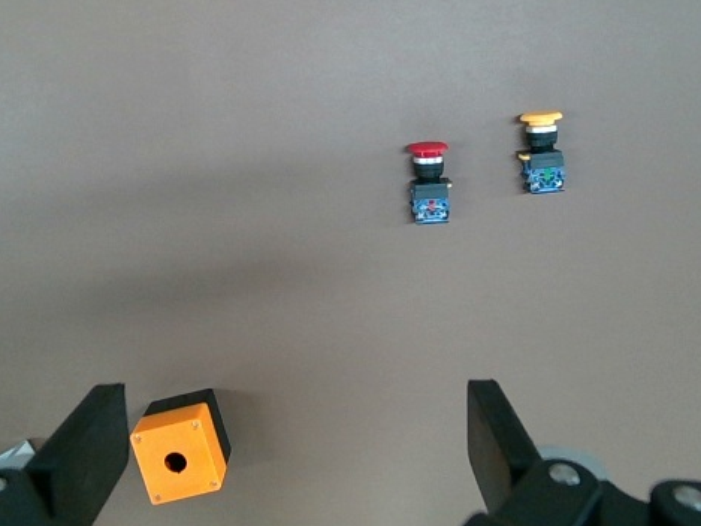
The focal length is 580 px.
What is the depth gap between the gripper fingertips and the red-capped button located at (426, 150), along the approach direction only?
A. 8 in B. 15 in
B

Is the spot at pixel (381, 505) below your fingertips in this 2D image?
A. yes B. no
A

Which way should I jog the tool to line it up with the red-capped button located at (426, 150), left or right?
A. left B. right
B

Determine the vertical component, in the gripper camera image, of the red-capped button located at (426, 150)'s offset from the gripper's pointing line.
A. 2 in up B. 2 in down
A

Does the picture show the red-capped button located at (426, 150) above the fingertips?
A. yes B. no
A

